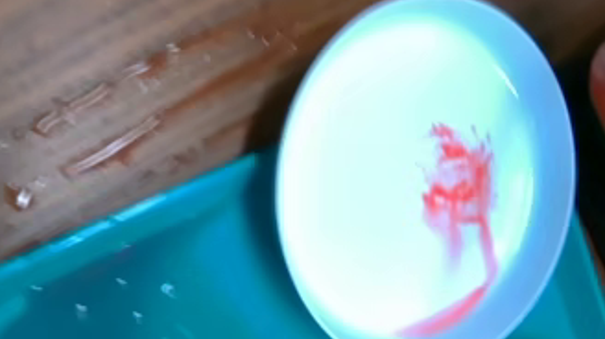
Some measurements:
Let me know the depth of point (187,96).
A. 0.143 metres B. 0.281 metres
B. 0.281 metres

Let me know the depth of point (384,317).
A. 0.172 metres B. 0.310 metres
B. 0.310 metres

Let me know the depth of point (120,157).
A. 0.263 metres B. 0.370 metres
A. 0.263 metres

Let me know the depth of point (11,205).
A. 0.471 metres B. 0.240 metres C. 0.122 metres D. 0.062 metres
B. 0.240 metres

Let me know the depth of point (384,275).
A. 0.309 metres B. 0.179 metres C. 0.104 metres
A. 0.309 metres

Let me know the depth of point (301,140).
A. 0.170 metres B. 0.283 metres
B. 0.283 metres

